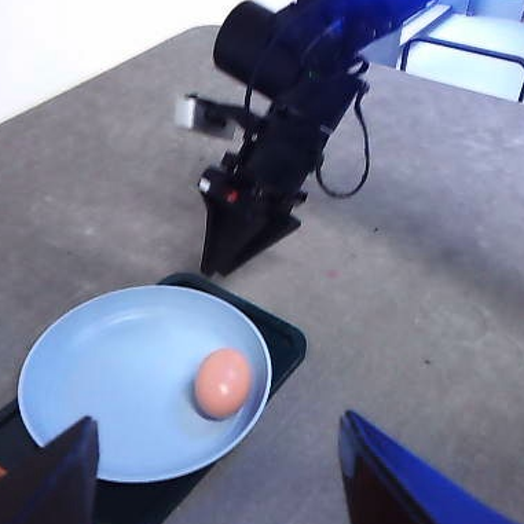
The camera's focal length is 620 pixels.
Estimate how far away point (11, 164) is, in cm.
81.4
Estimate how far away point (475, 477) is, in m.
0.470
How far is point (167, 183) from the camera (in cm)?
77.7
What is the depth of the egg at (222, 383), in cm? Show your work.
Real span ~ 5.8 cm
Opposite edges: (222, 348), (222, 418)
Span in pixels = 418 - 348 = 70 px
Depth = focal length * real span / span in pixels = 620 * 5.8 / 70 = 51.4 cm
